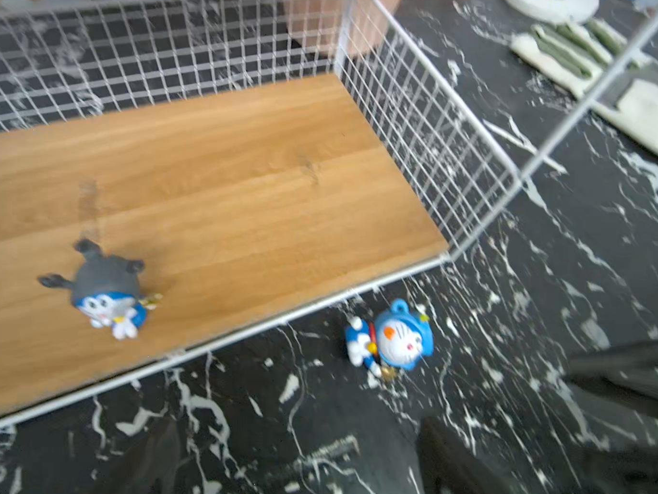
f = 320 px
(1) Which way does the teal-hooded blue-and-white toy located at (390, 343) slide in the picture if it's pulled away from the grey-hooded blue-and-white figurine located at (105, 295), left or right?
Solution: right
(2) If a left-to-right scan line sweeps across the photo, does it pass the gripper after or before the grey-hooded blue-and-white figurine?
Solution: after
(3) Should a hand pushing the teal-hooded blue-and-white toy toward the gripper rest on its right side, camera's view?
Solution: yes
